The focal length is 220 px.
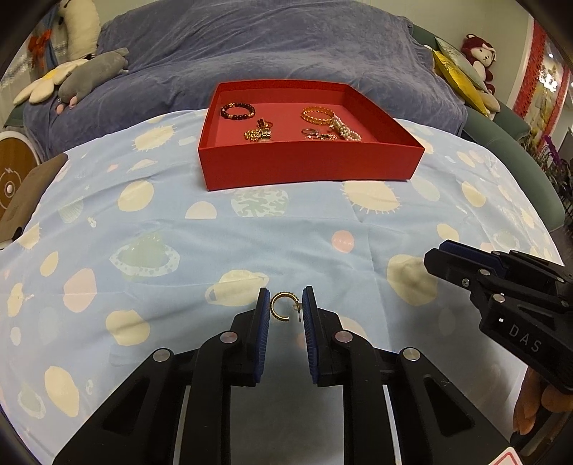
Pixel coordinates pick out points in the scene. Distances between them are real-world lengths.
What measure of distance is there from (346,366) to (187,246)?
0.14m

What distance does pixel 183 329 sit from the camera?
4.99 inches

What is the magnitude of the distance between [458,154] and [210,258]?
0.50 meters

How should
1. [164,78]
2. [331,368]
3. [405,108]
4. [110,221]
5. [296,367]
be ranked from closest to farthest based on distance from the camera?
[331,368] → [296,367] → [110,221] → [164,78] → [405,108]

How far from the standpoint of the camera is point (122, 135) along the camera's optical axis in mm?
270

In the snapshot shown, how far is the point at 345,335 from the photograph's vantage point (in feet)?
0.25

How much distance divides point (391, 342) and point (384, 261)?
6.8cm

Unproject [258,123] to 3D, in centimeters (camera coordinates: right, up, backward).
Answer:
(-4.1, 16.7, -28.5)

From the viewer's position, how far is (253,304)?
144 mm

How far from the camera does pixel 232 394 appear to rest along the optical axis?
0.11 meters

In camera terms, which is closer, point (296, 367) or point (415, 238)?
point (296, 367)

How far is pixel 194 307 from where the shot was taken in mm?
137

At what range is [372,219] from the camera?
0.655ft

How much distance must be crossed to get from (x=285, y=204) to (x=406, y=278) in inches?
4.90

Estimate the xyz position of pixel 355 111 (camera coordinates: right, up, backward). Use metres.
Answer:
(0.119, 0.228, -0.332)

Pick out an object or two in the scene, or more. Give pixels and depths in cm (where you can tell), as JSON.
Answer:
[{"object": "gold C-shaped hoop earring", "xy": [278, 308]}, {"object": "purple blanket", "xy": [272, 43]}, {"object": "gold bracelet", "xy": [317, 115]}, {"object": "dark bead bracelet", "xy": [237, 110]}, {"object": "red box", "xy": [308, 168], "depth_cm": 20.6}]

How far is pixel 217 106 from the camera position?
0.28 metres
